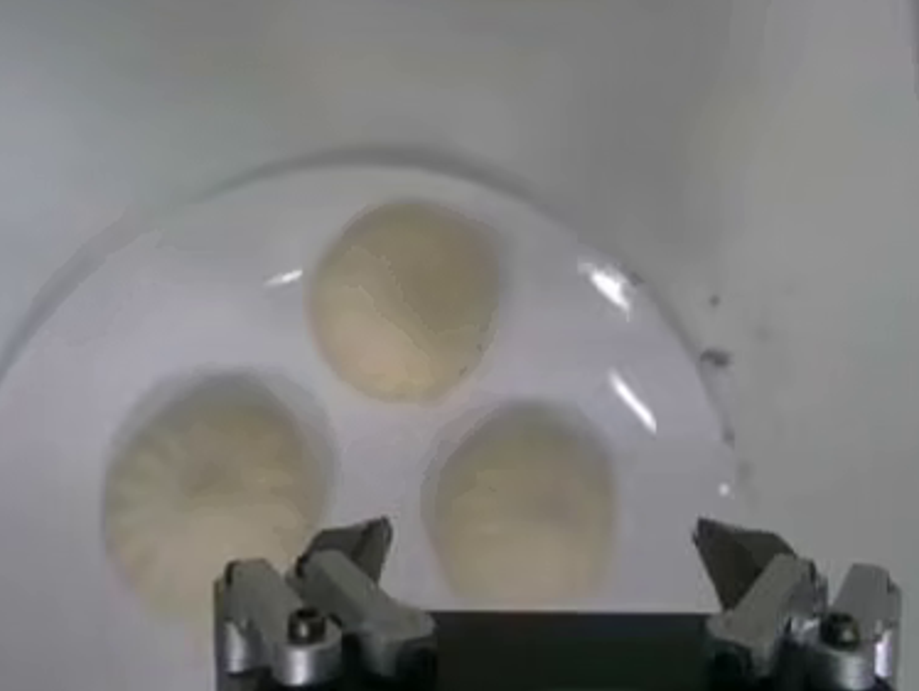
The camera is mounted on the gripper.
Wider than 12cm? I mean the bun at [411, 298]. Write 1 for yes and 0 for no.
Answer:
0
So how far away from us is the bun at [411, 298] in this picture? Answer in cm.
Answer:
33.5cm
